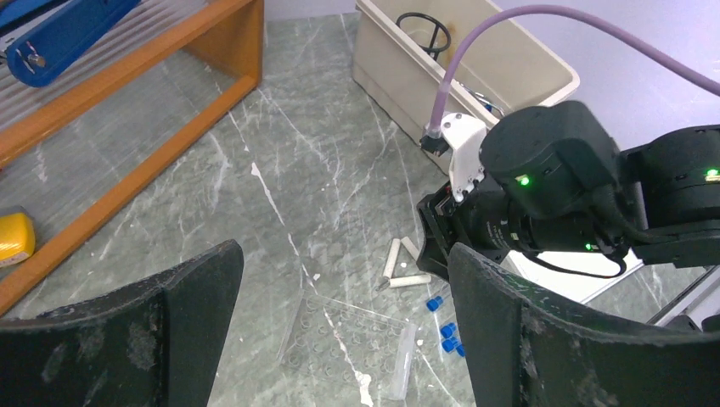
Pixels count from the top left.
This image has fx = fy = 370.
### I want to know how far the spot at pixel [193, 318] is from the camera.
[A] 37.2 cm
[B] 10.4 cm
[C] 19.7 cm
B

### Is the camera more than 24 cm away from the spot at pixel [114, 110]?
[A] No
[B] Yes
B

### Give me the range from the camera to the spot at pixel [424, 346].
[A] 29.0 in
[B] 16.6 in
B

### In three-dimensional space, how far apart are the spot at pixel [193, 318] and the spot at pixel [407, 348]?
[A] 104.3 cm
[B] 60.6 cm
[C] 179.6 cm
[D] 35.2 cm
D

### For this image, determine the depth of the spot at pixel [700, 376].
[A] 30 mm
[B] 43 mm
B

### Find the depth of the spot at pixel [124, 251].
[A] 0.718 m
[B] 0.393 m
B

